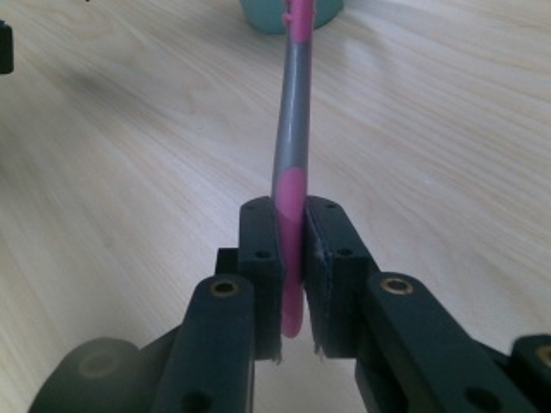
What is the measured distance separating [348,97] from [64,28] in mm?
260

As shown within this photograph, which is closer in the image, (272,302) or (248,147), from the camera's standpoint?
(272,302)

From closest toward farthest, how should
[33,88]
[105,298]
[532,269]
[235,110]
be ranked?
[532,269]
[105,298]
[235,110]
[33,88]

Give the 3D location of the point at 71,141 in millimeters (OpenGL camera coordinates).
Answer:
(-133, 42, -235)

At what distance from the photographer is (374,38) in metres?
0.239

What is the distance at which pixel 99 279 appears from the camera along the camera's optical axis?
0.591 feet

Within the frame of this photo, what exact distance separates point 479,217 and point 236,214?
0.111 m

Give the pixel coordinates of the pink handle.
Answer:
[290, 258]

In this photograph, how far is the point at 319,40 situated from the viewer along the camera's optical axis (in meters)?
0.246

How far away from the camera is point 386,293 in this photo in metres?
0.068

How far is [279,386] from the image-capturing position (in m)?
0.146

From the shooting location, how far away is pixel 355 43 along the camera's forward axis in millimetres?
239

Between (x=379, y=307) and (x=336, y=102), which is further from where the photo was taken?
(x=336, y=102)

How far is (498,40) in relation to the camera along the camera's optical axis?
0.726ft

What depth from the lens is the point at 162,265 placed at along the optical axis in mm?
179

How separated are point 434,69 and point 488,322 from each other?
0.464ft

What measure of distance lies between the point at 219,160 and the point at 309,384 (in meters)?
0.122

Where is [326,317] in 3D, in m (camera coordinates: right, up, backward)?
(0.010, -0.023, -0.077)
